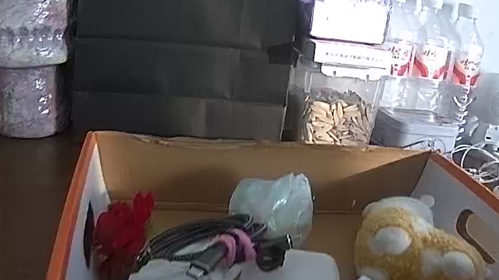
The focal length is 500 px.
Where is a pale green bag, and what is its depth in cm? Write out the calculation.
Location: (273, 200)
Edge pixels: (228, 204), (313, 210)
Size in the image = √((313 - 228)² + (210 - 204)²) = 85 px
Physical size ≈ 6.6 cm
Depth = focal length · physical size / size in the image = 500 · 6.6 / 85 = 38.8 cm
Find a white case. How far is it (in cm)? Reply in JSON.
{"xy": [290, 278], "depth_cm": 29.4}
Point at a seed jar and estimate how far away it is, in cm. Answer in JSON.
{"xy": [337, 110], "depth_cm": 59.5}
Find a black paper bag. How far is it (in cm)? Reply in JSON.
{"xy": [189, 2], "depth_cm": 55.7}
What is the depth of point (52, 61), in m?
0.572
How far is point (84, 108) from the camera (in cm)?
59.9
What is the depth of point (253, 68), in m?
0.581
